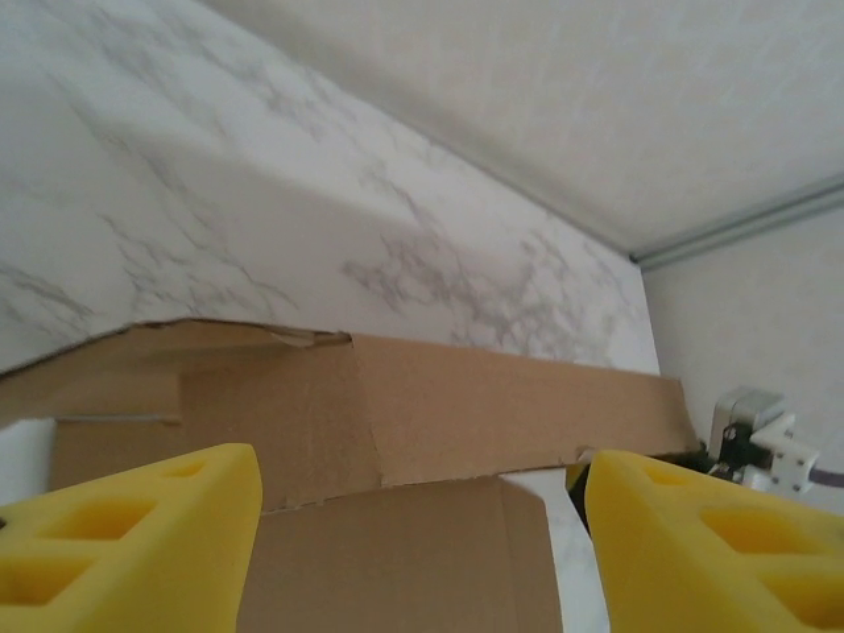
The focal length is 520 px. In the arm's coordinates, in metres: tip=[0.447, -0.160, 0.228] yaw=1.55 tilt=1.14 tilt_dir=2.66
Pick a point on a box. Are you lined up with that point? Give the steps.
Box: pixel (344, 414)
Going straight down, the gripper lands at: (262, 495)
Gap right in the image ≈ 0.017 m
Gap up in the image ≈ 0.022 m
Image right, in the arm's axes = (cos(yaw), sin(yaw)) = (cos(1.55), sin(1.55)) = (0.021, 1.000)
Image up, in the arm's axes = (-sin(yaw), cos(yaw)) = (-1.000, 0.021)
Move = gap right × image right + gap up × image up = 0.017 × (0.021, 1.000) + 0.022 × (-1.000, 0.021) = (-0.022, 0.017) m
Goal = tip + move = (0.447, -0.160) + (-0.022, 0.017) = (0.425, -0.143) m
Length of the move = √((-0.022)² + 0.017²) = 0.028 m
Lined up (within 0.02 m)? 0.028 ≥ 0.02, so no
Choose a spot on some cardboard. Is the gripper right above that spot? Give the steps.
Cardboard: pixel (393, 586)
Going straight down, the gripper lands at: (262, 495)
Gap right in the image ≈ 0.175 m
Gap up in the image ≈ -0.033 m
Image right, in the arm's axes = (cos(yaw), sin(yaw)) = (cos(1.55), sin(1.55)) = (0.021, 1.000)
Image up, in the arm's axes = (-sin(yaw), cos(yaw)) = (-1.000, 0.021)
Move = gap right × image right + gap up × image up = 0.175 × (0.021, 1.000) + (-0.033) × (-1.000, 0.021) = (0.037, 0.174) m
Goal = tip + move = (0.447, -0.160) + (0.037, 0.174) = (0.484, 0.014) m
Length of the move = √(0.037² + 0.174²) = 0.178 m
Lined up (within 0.02 m)? 0.178 ≥ 0.02, so no
